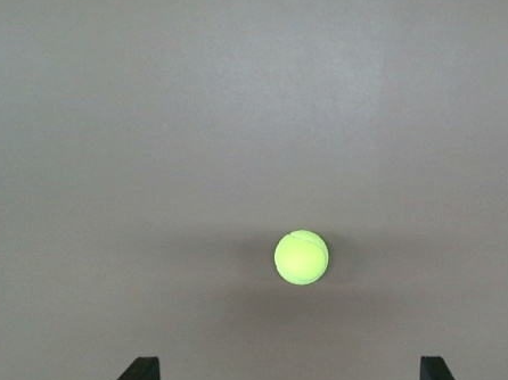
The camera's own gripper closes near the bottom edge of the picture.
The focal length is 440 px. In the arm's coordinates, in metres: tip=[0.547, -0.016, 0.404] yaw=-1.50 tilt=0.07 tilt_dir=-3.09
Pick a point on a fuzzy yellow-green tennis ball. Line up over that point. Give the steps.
Fuzzy yellow-green tennis ball: pixel (301, 252)
Where the gripper would land: (311, 200)
Error right in the picture ≈ -0.011 m
Error up in the picture ≈ -0.047 m
Picture right, in the arm's axes = (cos(yaw), sin(yaw)) = (cos(-1.50), sin(-1.50)) = (0.071, -0.997)
Picture up, in the arm's axes = (-sin(yaw), cos(yaw)) = (0.997, 0.071)
Move = error right × picture right + error up × picture up = -0.011 × (0.071, -0.997) + (-0.047) × (0.997, 0.071) = (-0.048, 0.008) m
Target = tip + move = (0.547, -0.016) + (-0.048, 0.008) = (0.499, -0.008) m
Length of the move = √((-0.048)² + 0.008²) = 0.049 m
Lined up already (within 0.02 m)? 0.049 ≥ 0.02, so no
